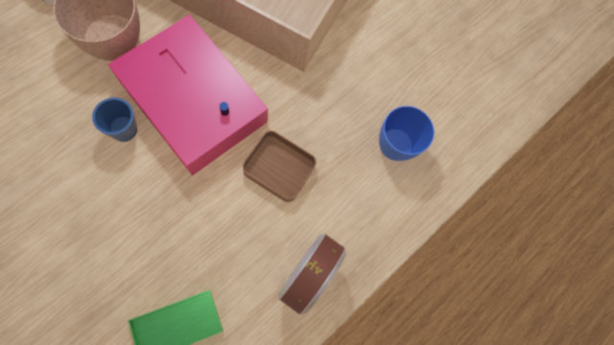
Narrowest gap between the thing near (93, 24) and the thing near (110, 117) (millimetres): 60
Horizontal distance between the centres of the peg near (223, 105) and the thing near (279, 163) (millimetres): 85
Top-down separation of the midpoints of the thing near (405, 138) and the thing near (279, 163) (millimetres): 152
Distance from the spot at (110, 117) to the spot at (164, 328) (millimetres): 251
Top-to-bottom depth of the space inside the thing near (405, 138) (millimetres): 53
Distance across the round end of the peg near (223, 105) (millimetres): 11
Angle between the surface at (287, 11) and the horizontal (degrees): 0
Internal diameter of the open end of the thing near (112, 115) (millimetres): 39
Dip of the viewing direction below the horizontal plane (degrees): 74
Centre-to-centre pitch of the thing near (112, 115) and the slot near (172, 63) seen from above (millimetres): 92
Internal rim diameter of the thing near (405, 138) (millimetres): 58
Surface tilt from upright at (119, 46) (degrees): 7
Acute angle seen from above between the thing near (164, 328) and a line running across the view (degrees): 21
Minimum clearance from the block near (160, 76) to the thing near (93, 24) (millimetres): 11
